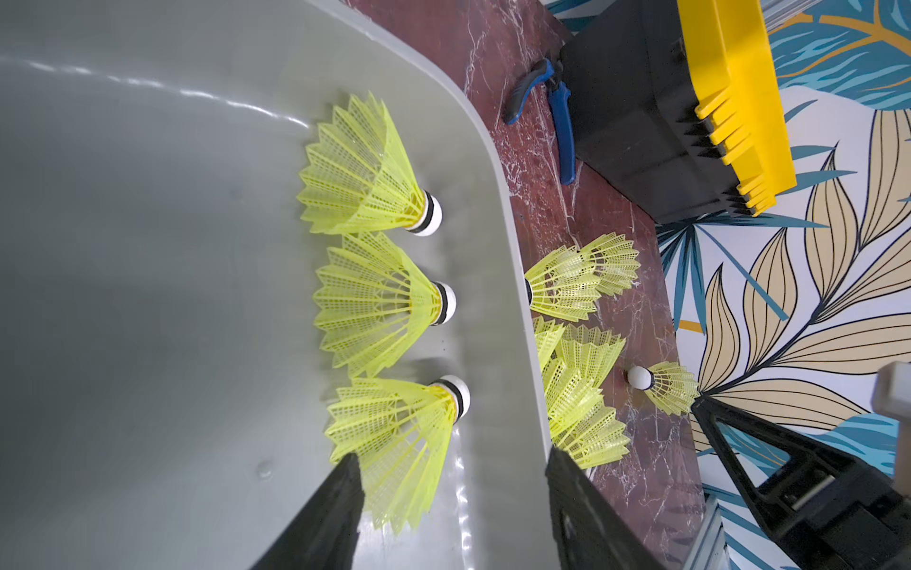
Which side of the neon yellow-green shuttlecock @ column 561, row 280 would I tap, right or left as seen in the image, to move it closer to the neon yellow shuttlecock @ column 362, row 193? Answer: Right.
If the neon yellow shuttlecock @ column 362, row 193 and the neon yellow-green shuttlecock @ column 561, row 280 exchange spots in this image, where does the neon yellow shuttlecock @ column 362, row 193 sit relative to the neon yellow-green shuttlecock @ column 561, row 280, right or left? Answer: Right.
If a cord tied at the lens exactly reached the neon yellow-green shuttlecock @ column 561, row 280, would it be too short for the neon yellow shuttlecock @ column 362, row 193? Answer: No.
Would a depth camera at this viewpoint give the neon yellow-green shuttlecock @ column 561, row 280 a lesser depth reading than the neon yellow shuttlecock @ column 362, row 193? Answer: No.
